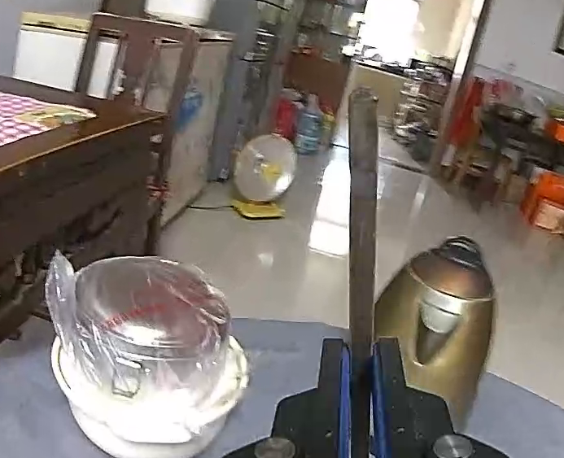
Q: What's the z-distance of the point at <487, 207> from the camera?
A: ~157.0 inches
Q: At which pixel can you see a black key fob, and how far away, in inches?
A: There isn't a black key fob in this view.
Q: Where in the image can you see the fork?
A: The camera can't see the fork from here.
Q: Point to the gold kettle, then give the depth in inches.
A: <447, 317>, 17.3 inches
